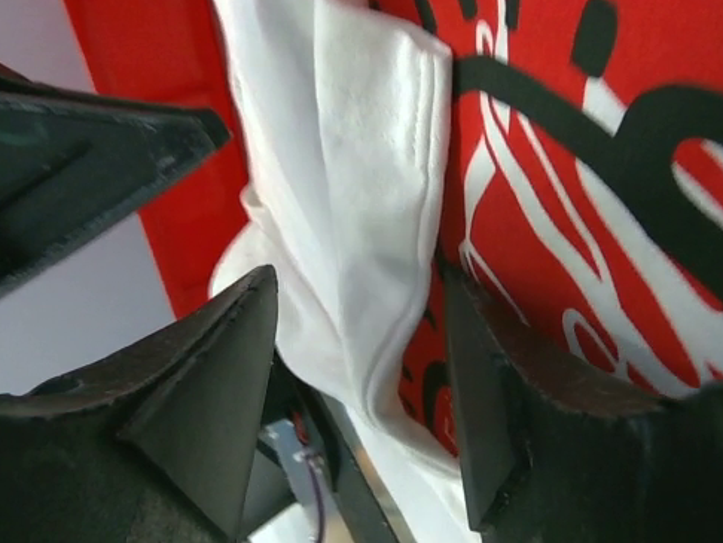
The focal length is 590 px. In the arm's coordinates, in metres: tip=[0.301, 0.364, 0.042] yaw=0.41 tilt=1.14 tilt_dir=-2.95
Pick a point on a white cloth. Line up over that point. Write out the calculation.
White cloth: at (339, 84)
Spot straight below the gripper: (382, 271)
Gap right in the picture ≈ -0.021 m
Gap up in the picture ≈ 0.044 m
Picture right, in the arm's axes = (cos(yaw), sin(yaw)) = (cos(0.41), sin(0.41)) = (0.917, 0.399)
Picture up, in the arm's axes = (-sin(yaw), cos(yaw)) = (-0.399, 0.917)
Move = gap right * picture right + gap up * picture up = -0.021 * (0.917, 0.399) + 0.044 * (-0.399, 0.917) = (-0.037, 0.032) m
Target = tip + move = (0.301, 0.364) + (-0.037, 0.032) = (0.264, 0.396) m
Distance to move = sqrt((-0.037)^2 + 0.032^2) = 0.049 m
Lined up before the move (within 0.02 m)? 0.049 >= 0.02, so no
